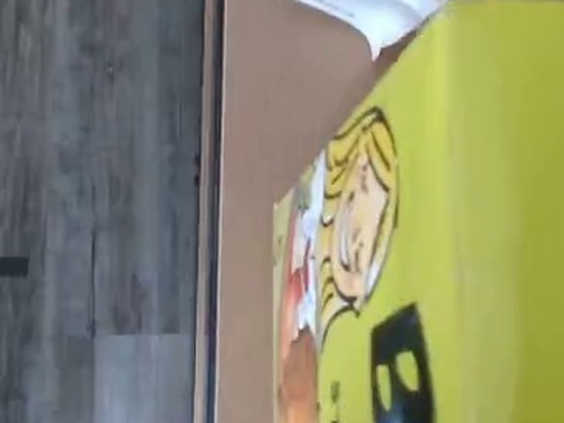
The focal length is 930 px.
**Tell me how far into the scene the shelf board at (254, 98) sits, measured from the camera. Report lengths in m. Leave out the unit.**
0.278

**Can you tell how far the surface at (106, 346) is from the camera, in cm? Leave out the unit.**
96.4

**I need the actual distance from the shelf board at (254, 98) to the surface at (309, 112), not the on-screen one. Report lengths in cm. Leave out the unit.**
1.7

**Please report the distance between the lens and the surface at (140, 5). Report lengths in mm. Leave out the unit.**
1040

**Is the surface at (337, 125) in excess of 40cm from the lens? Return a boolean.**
false

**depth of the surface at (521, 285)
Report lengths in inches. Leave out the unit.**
4.6

